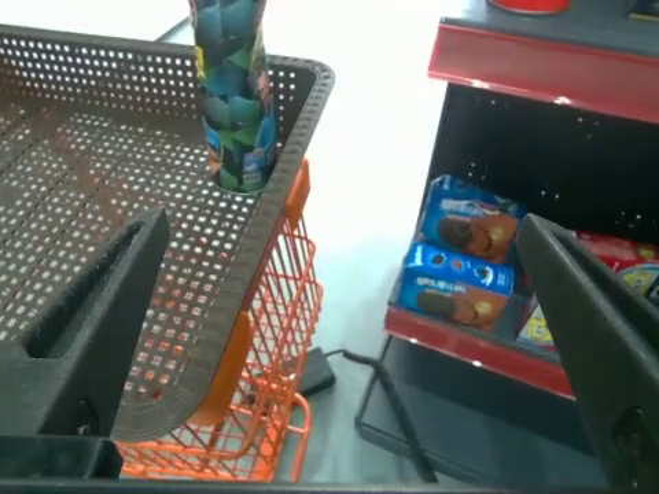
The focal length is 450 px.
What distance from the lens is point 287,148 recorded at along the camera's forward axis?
0.336m

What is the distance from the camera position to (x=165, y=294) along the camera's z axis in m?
0.337

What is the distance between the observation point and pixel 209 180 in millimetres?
417

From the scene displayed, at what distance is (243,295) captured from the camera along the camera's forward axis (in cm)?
25.1

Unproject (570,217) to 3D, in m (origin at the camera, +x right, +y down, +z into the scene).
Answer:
(0.373, -0.046, 0.714)

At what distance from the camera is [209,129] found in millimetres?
355

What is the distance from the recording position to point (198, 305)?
330mm

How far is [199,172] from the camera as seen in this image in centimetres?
42.5

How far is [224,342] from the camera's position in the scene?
0.230 m

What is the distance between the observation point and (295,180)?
0.326 meters
